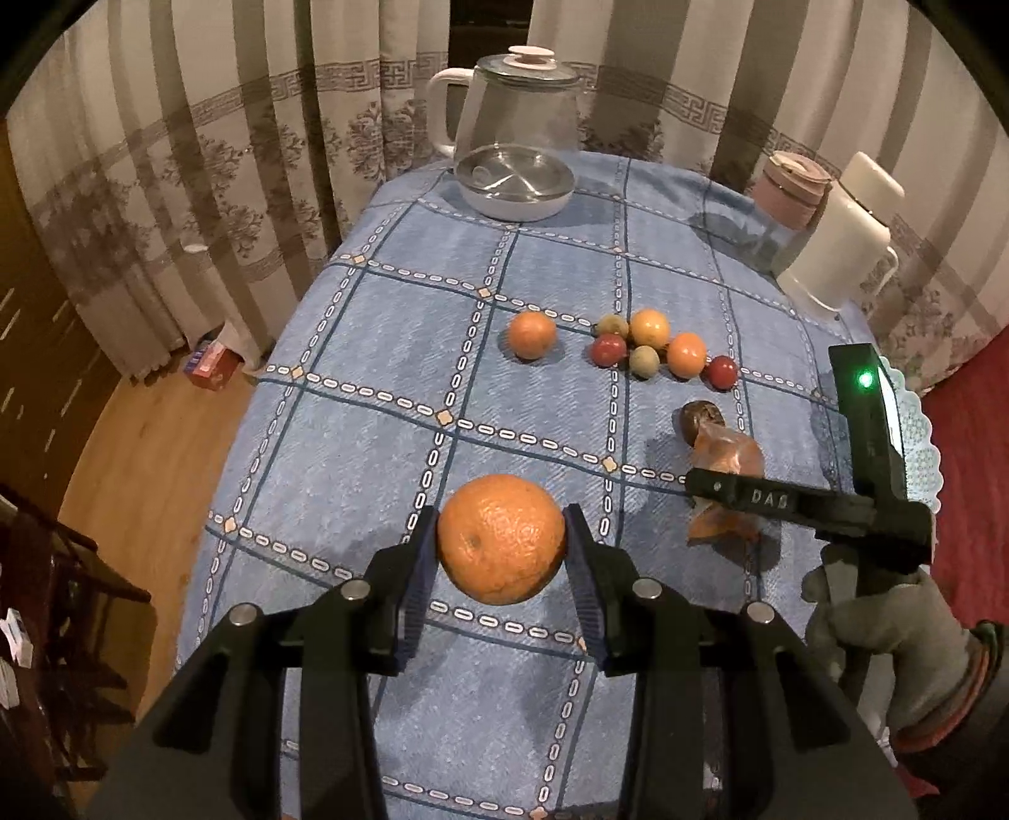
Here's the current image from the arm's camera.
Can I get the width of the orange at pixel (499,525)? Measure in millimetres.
36 mm
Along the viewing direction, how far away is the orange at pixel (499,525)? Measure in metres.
0.102 m
